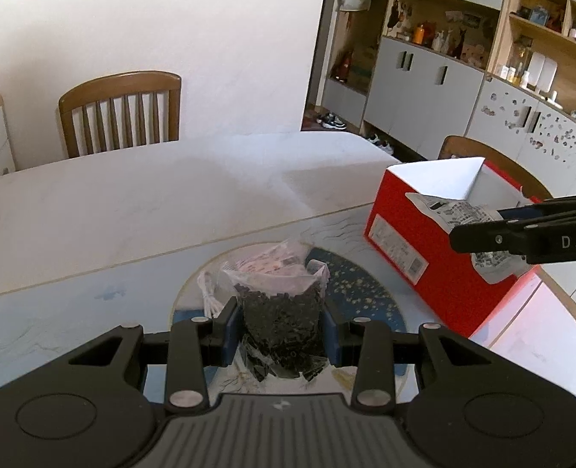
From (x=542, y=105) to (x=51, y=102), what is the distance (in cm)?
244.1

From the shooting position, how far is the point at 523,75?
1.53 metres

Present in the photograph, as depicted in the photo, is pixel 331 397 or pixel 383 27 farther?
pixel 383 27

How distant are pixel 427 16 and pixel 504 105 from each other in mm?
1160

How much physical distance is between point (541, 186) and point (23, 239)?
1198 mm

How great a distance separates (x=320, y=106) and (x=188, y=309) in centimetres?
322.7

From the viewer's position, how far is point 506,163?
81.2 centimetres

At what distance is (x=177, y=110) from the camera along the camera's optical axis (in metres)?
1.08

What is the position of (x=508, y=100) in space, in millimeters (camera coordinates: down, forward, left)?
(-827, 1529, -1394)

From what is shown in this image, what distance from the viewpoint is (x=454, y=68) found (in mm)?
1785

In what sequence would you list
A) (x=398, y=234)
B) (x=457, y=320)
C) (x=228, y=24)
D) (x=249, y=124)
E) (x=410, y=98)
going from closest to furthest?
1. (x=457, y=320)
2. (x=398, y=234)
3. (x=228, y=24)
4. (x=249, y=124)
5. (x=410, y=98)

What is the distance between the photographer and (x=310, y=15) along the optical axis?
3.717 ft

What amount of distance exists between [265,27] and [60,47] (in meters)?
0.79

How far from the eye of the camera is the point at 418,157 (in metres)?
2.40

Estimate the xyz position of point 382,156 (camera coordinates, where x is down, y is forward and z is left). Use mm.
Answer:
(-174, 685, -214)

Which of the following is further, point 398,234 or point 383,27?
point 383,27

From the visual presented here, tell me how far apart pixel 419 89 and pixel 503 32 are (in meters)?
0.83

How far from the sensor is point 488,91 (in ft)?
5.35

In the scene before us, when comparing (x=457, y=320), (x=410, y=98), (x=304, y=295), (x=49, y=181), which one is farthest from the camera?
(x=410, y=98)

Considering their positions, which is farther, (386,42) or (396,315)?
(386,42)

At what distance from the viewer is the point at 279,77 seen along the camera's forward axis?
4.178 feet

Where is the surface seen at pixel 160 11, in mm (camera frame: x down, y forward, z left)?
(-778, 852, 443)

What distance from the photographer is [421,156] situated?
2.36 m
